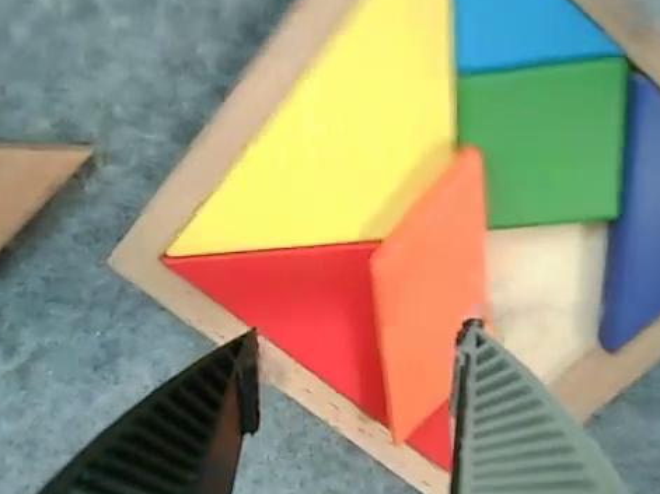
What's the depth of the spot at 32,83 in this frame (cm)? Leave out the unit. 14.2
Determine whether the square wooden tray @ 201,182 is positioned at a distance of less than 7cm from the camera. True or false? false
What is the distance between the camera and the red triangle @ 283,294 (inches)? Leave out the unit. 6.0
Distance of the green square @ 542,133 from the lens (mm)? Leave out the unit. 140
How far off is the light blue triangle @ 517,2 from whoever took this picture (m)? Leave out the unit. 0.131
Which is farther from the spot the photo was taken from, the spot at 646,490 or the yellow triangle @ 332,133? spot at 646,490
